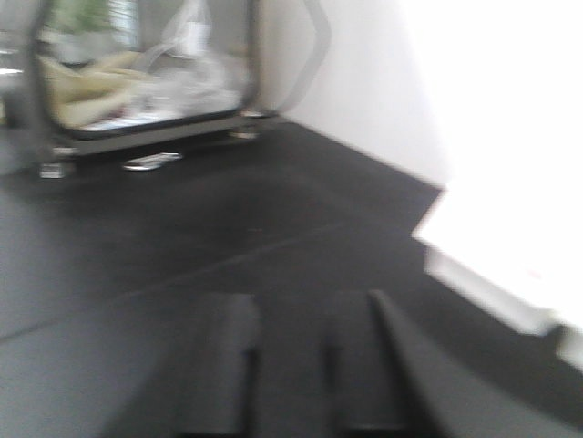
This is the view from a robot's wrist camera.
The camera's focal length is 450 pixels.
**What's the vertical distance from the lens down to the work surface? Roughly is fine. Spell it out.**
thirty-two centimetres

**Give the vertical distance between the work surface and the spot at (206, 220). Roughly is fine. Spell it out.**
zero centimetres

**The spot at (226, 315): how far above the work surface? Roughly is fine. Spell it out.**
twenty-six centimetres

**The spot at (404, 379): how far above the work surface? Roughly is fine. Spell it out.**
twenty-six centimetres

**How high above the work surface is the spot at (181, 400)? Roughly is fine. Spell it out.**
twenty-six centimetres

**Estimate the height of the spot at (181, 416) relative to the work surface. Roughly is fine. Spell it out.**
twenty-six centimetres

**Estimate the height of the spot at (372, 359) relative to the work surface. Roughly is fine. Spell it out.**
twenty-six centimetres

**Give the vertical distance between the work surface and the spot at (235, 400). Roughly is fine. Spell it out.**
twenty-six centimetres

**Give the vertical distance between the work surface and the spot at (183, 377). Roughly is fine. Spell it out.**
twenty-six centimetres

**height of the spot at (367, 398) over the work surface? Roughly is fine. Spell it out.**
twenty-six centimetres

